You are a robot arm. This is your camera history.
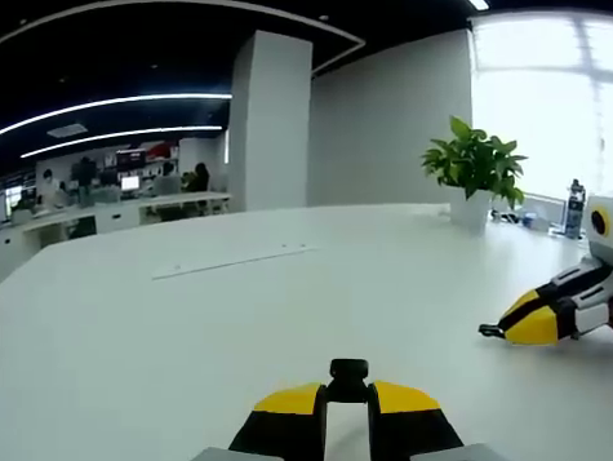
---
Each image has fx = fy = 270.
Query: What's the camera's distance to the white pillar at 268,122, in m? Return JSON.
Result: {"estimate_m": 2.61}
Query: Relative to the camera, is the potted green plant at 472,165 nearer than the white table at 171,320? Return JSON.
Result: {"estimate": false}
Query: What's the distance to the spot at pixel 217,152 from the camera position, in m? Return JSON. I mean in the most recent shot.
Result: {"estimate_m": 5.22}
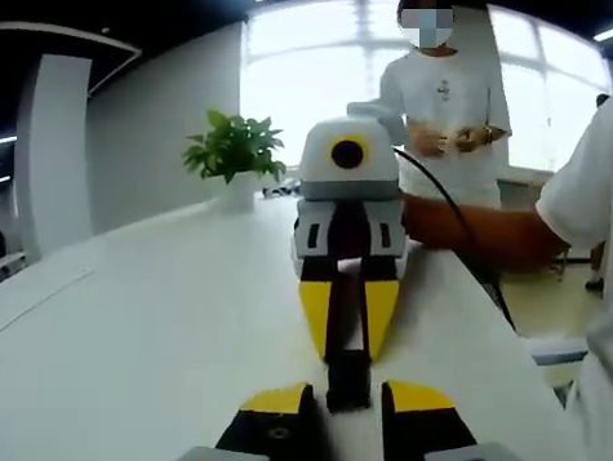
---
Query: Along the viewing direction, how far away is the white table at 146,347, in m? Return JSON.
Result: {"estimate_m": 0.17}
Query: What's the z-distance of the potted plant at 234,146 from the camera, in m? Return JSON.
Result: {"estimate_m": 0.86}
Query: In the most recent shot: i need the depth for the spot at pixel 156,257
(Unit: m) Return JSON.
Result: {"estimate_m": 0.41}
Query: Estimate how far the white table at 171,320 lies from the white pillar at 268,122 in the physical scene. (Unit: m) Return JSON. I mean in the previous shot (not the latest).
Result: {"estimate_m": 2.66}
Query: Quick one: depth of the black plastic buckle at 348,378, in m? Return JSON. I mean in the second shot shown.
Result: {"estimate_m": 0.12}
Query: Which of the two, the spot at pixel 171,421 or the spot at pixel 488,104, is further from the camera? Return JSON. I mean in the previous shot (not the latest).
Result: {"estimate": "spot at pixel 488,104"}
